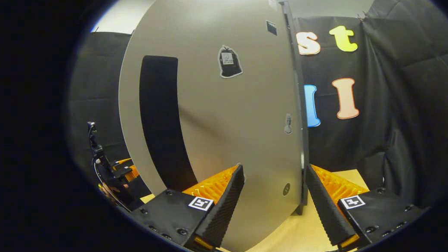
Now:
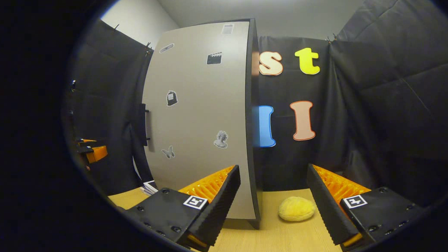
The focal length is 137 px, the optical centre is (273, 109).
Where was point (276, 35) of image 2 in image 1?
[307, 16]
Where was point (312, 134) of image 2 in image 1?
[356, 112]
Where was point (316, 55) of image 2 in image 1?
[351, 32]
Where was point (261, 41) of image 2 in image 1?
[291, 20]
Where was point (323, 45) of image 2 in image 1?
[356, 23]
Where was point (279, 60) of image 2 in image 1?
[315, 39]
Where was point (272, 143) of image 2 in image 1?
[317, 122]
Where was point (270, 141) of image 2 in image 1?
[315, 120]
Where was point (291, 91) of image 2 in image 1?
[332, 69]
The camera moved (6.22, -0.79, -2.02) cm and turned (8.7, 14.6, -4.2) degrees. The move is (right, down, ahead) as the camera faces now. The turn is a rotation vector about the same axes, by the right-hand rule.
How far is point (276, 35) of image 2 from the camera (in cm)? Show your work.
Match in image 1: (307, 16)
Lens distortion: too large to triangulate
Depth by eye ≈ 117.5 cm
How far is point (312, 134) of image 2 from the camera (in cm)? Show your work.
Match in image 1: (356, 112)
Lens distortion: too large to triangulate
Depth by eye ≈ 98.5 cm
